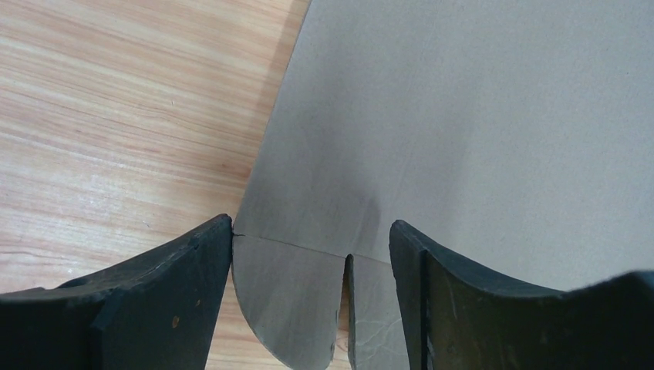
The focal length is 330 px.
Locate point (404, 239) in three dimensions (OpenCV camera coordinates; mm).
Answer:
(29, 20, 118)

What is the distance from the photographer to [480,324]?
2.39 inches

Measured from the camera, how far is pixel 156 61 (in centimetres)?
14.8

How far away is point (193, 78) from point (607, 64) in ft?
0.794

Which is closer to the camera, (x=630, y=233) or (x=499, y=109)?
(x=499, y=109)

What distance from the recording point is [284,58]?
0.163 m

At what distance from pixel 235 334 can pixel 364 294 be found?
7.1 cm

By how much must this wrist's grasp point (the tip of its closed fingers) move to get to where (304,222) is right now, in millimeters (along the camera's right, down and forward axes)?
(-3, 1, 8)

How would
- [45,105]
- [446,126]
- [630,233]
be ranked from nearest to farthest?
[45,105]
[446,126]
[630,233]

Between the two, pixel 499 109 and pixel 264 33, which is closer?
pixel 264 33

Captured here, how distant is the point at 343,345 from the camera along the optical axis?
0.189 meters

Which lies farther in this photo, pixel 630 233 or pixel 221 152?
pixel 630 233

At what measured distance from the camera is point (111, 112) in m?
0.145

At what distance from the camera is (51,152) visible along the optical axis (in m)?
0.140

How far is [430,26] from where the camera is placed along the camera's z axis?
17.0 cm

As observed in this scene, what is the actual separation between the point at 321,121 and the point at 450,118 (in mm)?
72

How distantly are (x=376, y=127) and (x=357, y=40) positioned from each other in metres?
0.044

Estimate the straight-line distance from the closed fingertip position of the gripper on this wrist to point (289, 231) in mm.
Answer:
13

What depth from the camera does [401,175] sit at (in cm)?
17.3

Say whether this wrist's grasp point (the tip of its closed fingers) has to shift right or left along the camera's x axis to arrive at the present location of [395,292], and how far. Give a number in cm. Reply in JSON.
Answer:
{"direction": "right", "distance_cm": 4.2}

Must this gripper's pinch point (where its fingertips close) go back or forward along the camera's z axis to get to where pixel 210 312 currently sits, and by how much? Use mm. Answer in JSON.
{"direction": "back", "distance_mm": 28}

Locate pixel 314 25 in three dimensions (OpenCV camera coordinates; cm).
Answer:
(-0.4, -7.5, 15.7)

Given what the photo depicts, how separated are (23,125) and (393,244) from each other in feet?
0.533

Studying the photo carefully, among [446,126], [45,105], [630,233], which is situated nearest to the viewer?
[45,105]

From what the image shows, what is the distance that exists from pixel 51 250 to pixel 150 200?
0.046m

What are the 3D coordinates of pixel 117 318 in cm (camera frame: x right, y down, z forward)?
(-4.3, 2.8, 6.8)

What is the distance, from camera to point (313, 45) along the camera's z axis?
0.518 ft
